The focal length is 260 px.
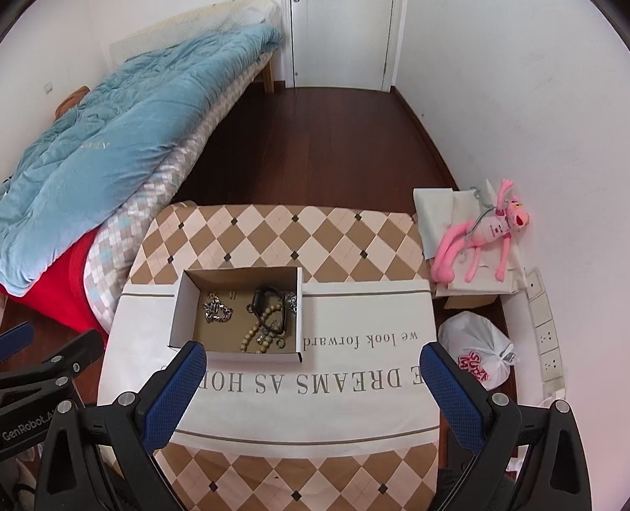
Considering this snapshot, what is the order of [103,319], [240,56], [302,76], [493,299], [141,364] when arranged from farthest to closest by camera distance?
[302,76]
[240,56]
[493,299]
[103,319]
[141,364]

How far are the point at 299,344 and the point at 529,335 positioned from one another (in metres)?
0.798

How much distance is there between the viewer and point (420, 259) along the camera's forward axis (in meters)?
0.450

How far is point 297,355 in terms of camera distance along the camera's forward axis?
30.6 cm

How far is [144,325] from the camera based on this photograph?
1.219ft

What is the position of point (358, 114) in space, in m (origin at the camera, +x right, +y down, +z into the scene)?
(0.316, -1.042, 1.681)

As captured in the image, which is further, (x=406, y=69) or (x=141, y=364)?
(x=406, y=69)

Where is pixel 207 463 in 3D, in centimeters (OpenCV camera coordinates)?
(-15.5, 29.7, 25.6)

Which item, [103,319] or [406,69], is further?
[406,69]

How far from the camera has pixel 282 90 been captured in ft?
6.447

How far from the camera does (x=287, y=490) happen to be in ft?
0.792

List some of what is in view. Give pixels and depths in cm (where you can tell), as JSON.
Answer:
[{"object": "white door", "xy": [339, 32]}, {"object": "shallow cardboard box", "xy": [181, 308], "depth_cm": 33.5}, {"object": "blue quilt", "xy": [105, 145]}, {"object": "silver chain", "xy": [217, 309]}, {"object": "black band", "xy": [268, 309]}, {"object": "pink plush toy", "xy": [481, 236], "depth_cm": 74.0}]

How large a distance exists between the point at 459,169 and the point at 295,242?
1.063 metres

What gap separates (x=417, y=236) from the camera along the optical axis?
0.480 metres

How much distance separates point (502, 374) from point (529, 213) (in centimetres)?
52.6

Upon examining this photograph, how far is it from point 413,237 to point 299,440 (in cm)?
40.6

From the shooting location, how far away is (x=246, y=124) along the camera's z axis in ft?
5.210

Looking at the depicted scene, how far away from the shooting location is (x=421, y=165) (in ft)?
4.443
